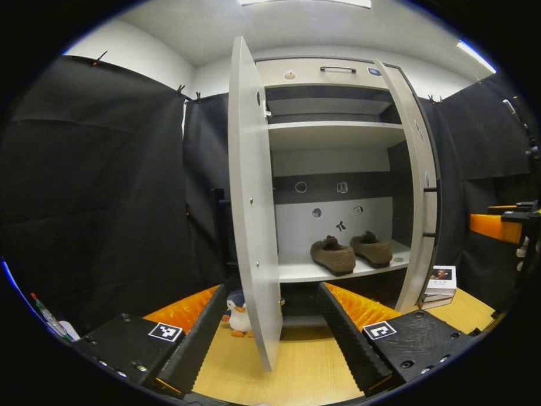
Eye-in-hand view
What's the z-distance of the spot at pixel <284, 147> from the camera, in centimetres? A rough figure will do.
60 centimetres
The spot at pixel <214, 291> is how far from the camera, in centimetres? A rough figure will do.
14 centimetres
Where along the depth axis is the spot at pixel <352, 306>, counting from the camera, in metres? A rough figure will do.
0.11 metres
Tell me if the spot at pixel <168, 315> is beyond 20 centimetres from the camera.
no
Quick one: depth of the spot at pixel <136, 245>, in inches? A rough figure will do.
25 inches
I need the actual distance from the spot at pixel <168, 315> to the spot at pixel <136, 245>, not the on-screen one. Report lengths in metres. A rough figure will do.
0.75 metres
